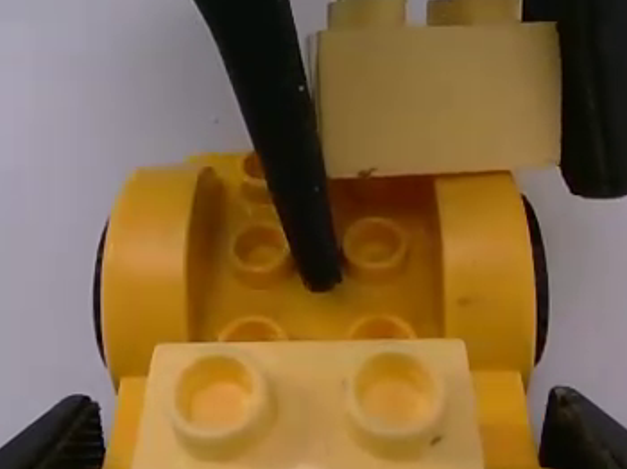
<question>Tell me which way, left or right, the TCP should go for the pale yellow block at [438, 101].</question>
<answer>right</answer>
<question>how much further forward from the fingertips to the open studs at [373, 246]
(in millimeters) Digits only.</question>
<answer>14</answer>
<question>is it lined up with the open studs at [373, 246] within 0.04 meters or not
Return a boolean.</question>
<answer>True</answer>
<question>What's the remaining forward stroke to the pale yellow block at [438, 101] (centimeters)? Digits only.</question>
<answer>1.5</answer>
